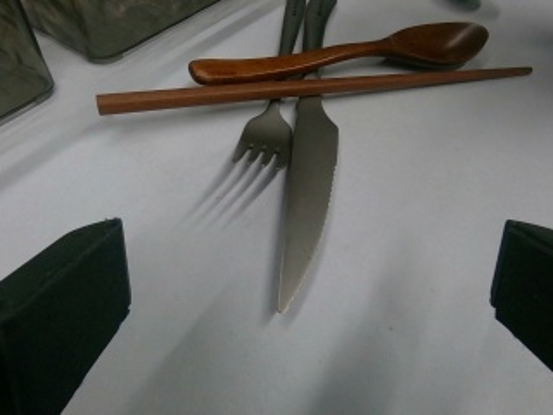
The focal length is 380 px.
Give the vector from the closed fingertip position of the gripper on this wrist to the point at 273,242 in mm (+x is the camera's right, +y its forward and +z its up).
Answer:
(-11, 30, -6)

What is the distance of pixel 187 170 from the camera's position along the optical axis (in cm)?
16.0

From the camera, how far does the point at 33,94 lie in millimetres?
169

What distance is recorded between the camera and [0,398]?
0.051 metres

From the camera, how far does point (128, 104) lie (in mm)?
159

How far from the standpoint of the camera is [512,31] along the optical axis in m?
0.268

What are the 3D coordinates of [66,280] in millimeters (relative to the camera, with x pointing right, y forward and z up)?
(-34, 61, -12)

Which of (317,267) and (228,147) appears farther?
(228,147)

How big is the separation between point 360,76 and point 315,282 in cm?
11.5

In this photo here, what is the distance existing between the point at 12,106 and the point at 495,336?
0.707 feet

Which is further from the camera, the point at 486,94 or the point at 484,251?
the point at 486,94

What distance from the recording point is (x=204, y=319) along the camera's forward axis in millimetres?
123

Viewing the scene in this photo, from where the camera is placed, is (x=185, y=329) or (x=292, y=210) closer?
(x=185, y=329)

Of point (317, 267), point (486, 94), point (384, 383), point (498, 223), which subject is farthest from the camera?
point (486, 94)

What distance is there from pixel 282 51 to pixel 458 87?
105mm

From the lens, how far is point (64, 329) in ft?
0.200

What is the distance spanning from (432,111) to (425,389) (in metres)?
0.143

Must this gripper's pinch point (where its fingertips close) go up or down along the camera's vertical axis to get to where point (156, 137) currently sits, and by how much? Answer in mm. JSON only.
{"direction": "up", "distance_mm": 39}

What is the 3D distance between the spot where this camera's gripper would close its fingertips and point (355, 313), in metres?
0.038

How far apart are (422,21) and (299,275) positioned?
0.741ft

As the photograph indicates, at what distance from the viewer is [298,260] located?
0.435 ft

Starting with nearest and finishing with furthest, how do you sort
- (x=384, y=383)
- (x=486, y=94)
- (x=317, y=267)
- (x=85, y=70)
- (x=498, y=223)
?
(x=384, y=383) < (x=317, y=267) < (x=498, y=223) < (x=85, y=70) < (x=486, y=94)

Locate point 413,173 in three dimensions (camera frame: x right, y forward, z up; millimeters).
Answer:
(64, 173, 16)

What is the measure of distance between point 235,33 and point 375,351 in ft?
0.632

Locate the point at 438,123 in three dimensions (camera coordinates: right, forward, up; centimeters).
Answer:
(8.5, 19.7, 4.4)

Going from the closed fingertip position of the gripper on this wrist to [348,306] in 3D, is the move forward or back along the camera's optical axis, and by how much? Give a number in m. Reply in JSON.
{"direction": "forward", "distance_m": 0.018}

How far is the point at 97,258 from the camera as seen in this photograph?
0.225ft
